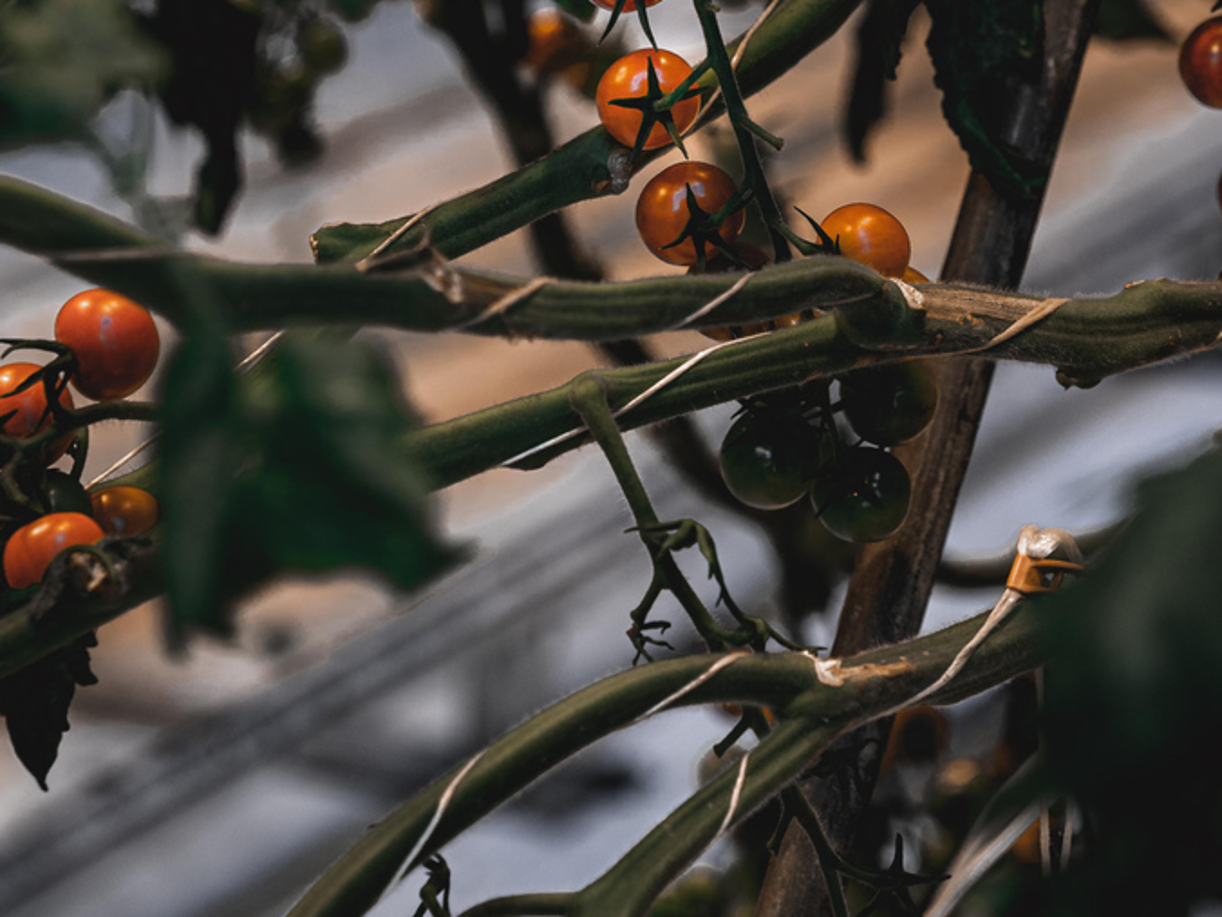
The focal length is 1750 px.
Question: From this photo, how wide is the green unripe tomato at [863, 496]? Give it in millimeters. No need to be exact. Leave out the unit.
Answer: 26

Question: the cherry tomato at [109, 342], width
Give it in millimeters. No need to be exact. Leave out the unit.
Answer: 28

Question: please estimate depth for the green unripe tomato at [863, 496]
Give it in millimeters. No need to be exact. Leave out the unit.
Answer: 469

